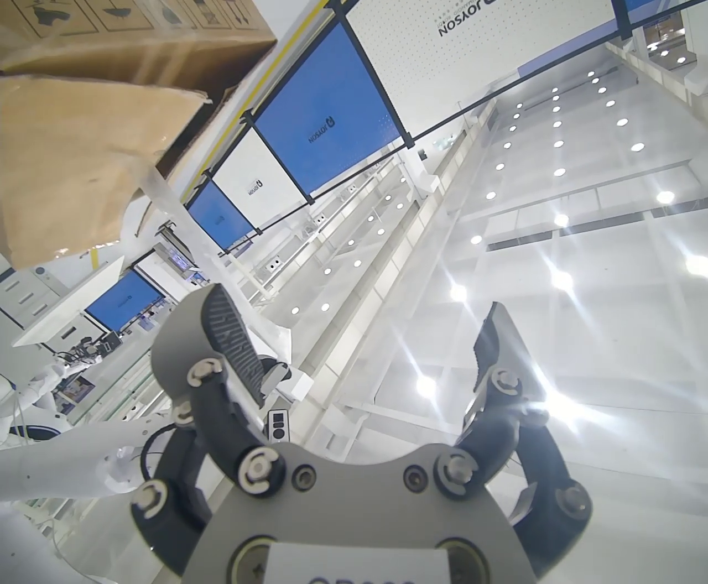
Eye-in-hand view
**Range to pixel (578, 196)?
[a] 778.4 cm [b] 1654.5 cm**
a

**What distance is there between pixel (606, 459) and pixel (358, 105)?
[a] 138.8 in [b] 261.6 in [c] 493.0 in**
b

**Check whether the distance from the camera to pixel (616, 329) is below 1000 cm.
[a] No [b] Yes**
b

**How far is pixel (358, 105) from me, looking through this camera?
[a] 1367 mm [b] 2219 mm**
b

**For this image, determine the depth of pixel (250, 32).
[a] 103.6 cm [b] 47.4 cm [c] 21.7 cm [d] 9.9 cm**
c

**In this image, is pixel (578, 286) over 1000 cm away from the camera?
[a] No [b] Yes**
a

